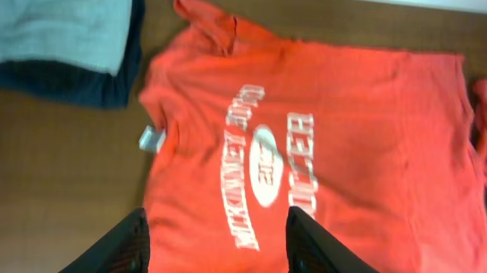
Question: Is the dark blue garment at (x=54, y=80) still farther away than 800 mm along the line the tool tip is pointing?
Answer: no

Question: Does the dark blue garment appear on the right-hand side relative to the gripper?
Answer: no

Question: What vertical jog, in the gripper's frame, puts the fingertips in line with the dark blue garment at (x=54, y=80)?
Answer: 68 mm down

